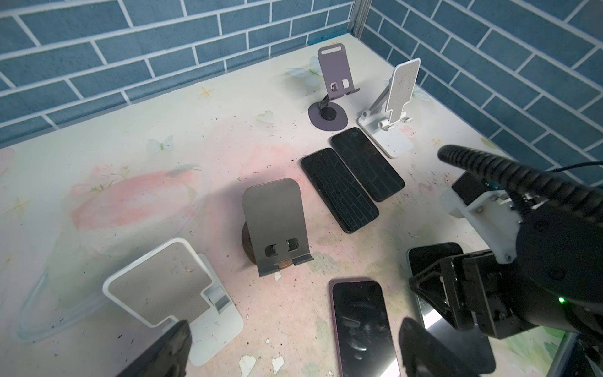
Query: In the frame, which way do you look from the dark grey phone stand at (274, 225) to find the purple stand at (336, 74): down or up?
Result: up
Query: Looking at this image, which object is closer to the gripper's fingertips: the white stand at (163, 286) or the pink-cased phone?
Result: white stand
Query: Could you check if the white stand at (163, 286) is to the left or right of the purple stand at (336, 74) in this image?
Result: left
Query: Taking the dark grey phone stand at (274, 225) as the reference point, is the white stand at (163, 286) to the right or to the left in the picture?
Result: left
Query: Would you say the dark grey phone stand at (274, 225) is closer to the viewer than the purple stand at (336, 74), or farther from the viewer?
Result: closer
